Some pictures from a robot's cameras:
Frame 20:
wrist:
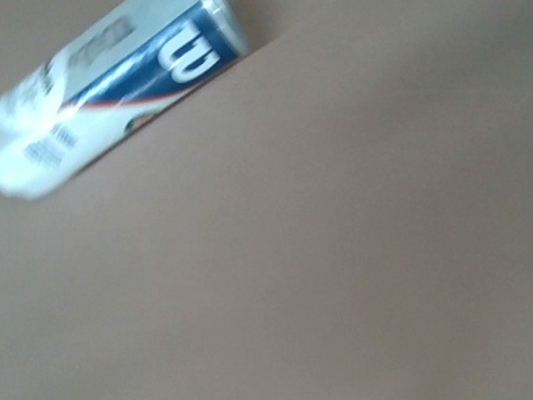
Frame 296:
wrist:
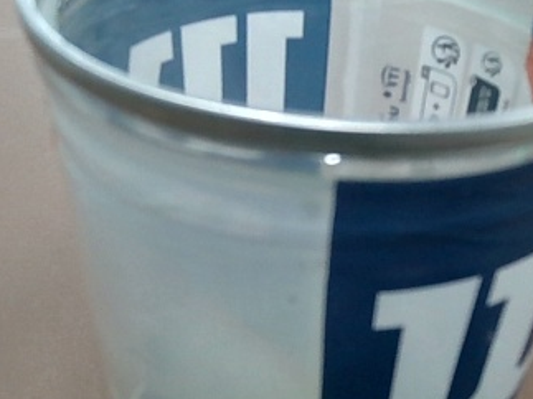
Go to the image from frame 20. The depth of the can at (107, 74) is thirty-six centimetres.
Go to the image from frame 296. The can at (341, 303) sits eight centimetres from the camera.
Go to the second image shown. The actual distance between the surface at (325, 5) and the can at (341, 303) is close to eight centimetres.
